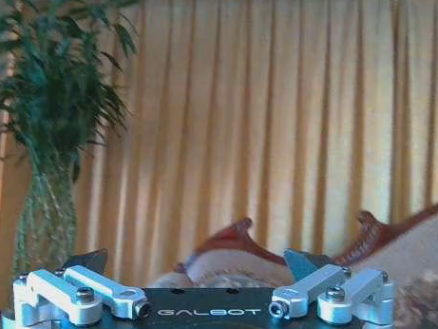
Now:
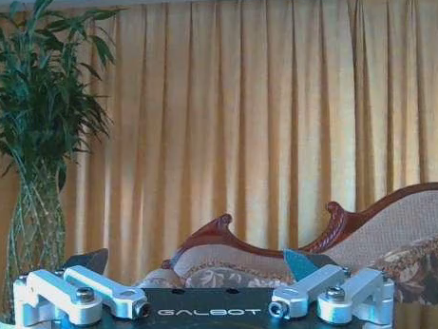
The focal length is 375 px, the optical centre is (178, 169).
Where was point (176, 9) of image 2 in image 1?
[204, 0]
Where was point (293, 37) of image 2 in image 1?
[328, 32]
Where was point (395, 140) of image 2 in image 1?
[437, 147]
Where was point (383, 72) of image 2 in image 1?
[427, 73]
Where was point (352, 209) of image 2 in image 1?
[387, 221]
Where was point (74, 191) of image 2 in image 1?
[89, 185]
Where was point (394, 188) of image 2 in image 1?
[434, 200]
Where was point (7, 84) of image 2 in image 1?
[23, 70]
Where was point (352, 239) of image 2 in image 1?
[386, 253]
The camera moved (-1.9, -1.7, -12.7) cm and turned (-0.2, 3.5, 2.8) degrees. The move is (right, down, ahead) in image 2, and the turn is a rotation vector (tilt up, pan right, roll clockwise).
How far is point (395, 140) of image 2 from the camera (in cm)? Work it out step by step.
Same point in image 1: (437, 147)
Lens distortion: small
With the camera's turn undone = (437, 147) rotated by (0.2, -3.5, -2.8) degrees = (403, 135)
Shift in x = 403 - 395 = 8 px, too small to triangulate
Estimated depth ~ 245.1 cm
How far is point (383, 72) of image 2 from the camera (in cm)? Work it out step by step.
Same point in image 1: (427, 73)
Lens distortion: small
With the camera's turn undone = (427, 73) rotated by (0.2, -3.5, -2.8) degrees = (391, 64)
Shift in x = 391 - 383 = 8 px, too small to triangulate
Estimated depth ~ 246.3 cm
